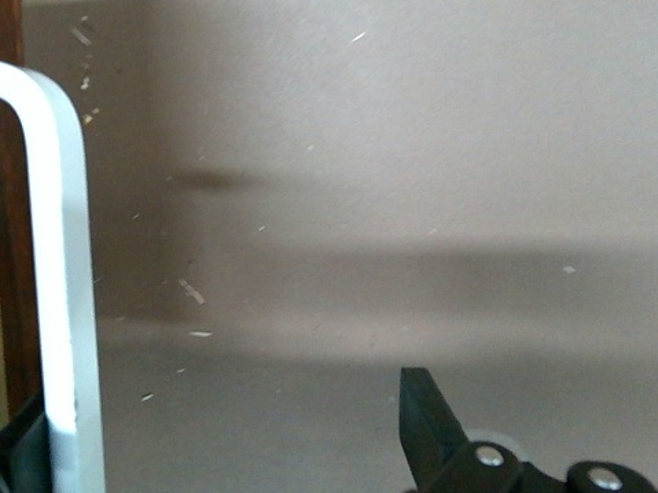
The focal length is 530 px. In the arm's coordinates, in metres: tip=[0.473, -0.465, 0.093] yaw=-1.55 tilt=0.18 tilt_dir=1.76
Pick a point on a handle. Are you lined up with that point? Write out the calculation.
Handle: at (62, 261)
Spot straight below the gripper: (294, 288)
Gap right in the image: about -0.028 m
Gap up in the image: about 0.052 m
Image right, in the arm's axes = (cos(yaw), sin(yaw)) = (cos(-1.55), sin(-1.55)) = (0.021, -1.000)
Image up, in the arm's axes = (-sin(yaw), cos(yaw)) = (1.000, 0.021)
Move = gap right * image right + gap up * image up = -0.028 * (0.021, -1.000) + 0.052 * (1.000, 0.021) = (0.051, 0.029) m
Target = tip + move = (0.473, -0.465) + (0.051, 0.029) = (0.524, -0.436) m
Length of the move = sqrt(0.051^2 + 0.029^2) = 0.059 m
Lined up (within 0.02 m)? 0.059 >= 0.02, so no
